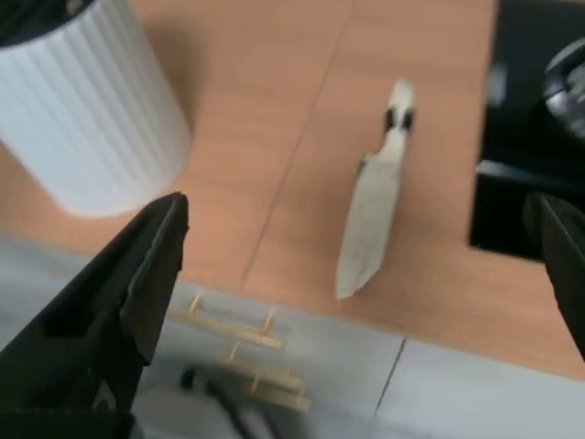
[request] Confirm or deny: the knife is wider than 2 cm. Return a boolean.
[reply] True
[request] Could you tell me how far apart the knife and the holder really are in centimeters? Number only.
[reply] 28.7
[request] What's the z-distance of the knife from the camera in centimeters? Number only.
[reply] 43.1
[request] What's the z-distance of the holder from the camera in centimeters? Number only.
[reply] 31.5
